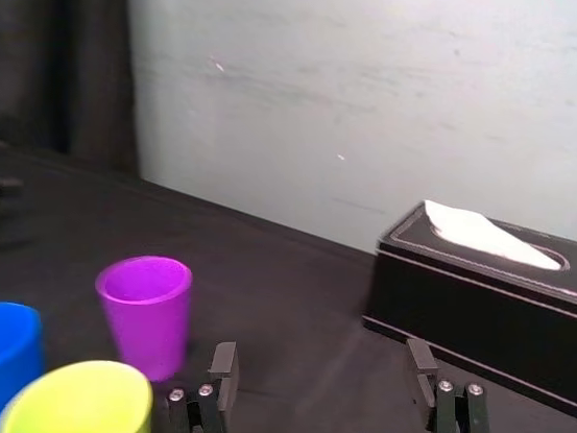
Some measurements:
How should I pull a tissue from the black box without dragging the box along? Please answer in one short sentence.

Hold the box steady and gently pull the tissue upward.

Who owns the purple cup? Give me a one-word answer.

Unknown

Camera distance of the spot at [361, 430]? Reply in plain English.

I'd estimate 28.7 centimeters.

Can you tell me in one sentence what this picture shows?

A robot gripper's two fingers reach over a dark surface with blue, purple and yellow-green cups on the left and a black tissue box on the right, in front of a pale wall.

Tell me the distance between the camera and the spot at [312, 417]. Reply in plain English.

29.5 centimeters.

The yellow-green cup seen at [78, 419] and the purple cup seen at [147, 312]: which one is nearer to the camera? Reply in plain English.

The yellow-green cup is closest.

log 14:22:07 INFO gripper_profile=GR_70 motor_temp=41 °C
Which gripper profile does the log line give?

GR_70

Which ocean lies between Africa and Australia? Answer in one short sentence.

The Indian Ocean lies between Africa and Australia.

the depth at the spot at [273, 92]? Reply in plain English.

I'd estimate 85.3 centimeters.

